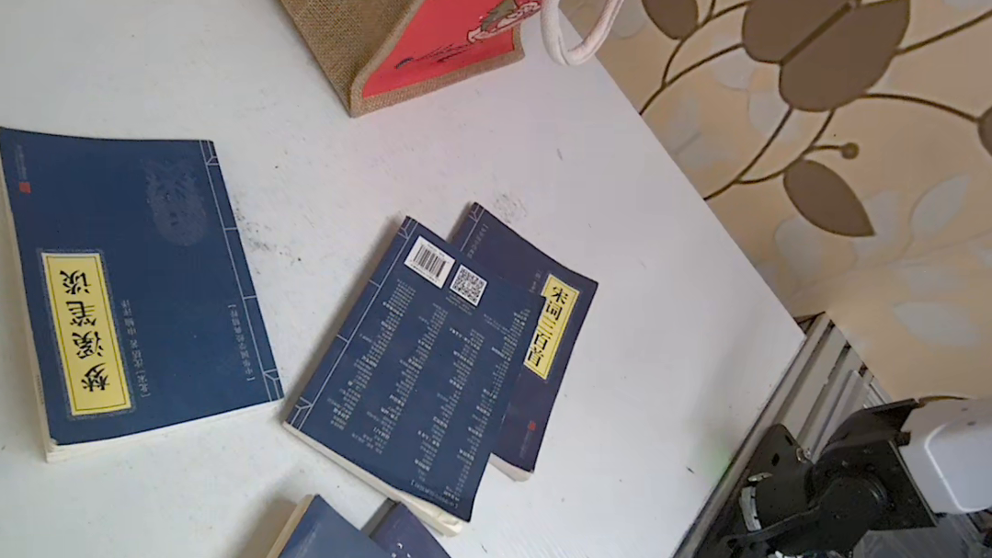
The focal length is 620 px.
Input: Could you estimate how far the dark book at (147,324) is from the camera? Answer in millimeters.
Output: 363 mm
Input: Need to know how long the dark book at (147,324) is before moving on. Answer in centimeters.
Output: 18.1 cm
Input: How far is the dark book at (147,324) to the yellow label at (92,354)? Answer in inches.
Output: 1.3 in
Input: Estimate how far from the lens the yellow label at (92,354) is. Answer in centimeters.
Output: 33.8 cm
